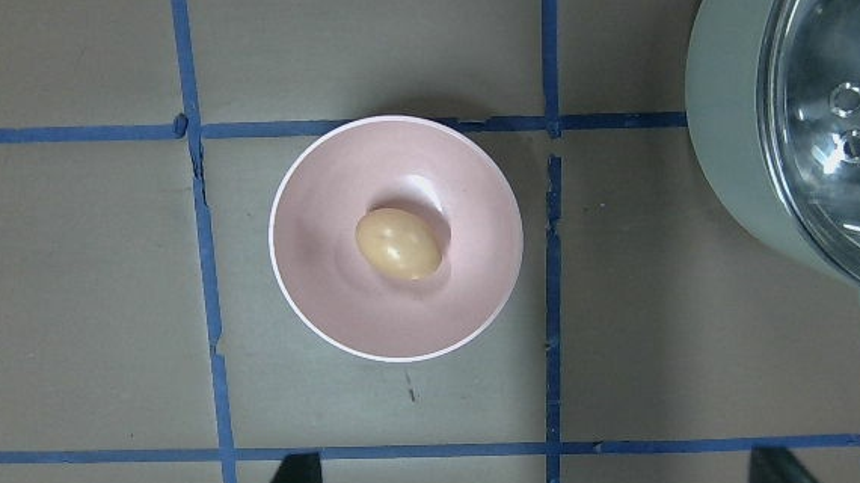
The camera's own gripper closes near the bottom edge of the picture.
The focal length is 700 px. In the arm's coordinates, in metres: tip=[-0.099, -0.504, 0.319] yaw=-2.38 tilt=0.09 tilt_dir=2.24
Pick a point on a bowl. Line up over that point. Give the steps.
Bowl: at (328, 286)
Going straight down, the gripper lands at: (500, 224)
Error right in the picture: about -0.111 m
Error up in the picture: about -0.042 m
Picture right, in the arm's axes = (cos(yaw), sin(yaw)) = (cos(-2.38), sin(-2.38)) = (-0.724, -0.690)
Picture up, in the arm's axes = (-sin(yaw), cos(yaw)) = (0.690, -0.724)
Move = error right * picture right + error up * picture up = -0.111 * (-0.724, -0.690) + (-0.042) * (0.690, -0.724) = (0.051, 0.107) m
New position = tip + move = (-0.099, -0.504) + (0.051, 0.107) = (-0.048, -0.397) m
Distance to move = sqrt(0.051^2 + 0.107^2) = 0.119 m
Lined up before moving (within 0.02 m)? 0.119 >= 0.02, so no
